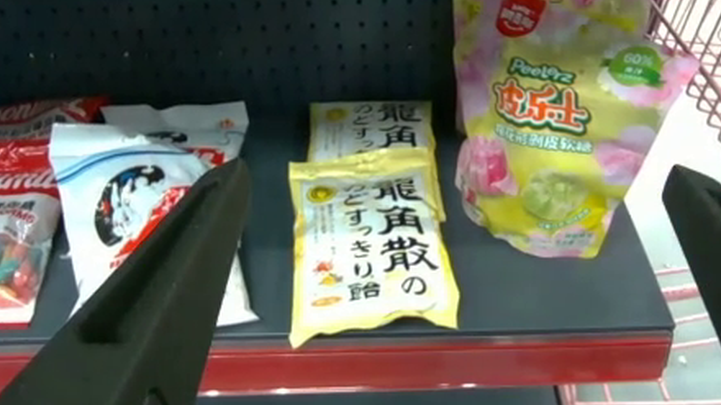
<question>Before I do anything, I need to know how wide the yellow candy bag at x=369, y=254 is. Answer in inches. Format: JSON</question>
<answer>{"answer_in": 4.6}</answer>
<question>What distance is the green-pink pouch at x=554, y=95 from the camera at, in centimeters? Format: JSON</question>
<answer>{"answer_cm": 37.3}</answer>
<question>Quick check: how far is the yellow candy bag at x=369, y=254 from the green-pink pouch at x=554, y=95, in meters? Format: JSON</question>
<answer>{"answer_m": 0.180}</answer>
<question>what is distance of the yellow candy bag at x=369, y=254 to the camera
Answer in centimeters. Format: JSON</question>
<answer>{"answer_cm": 41.6}</answer>
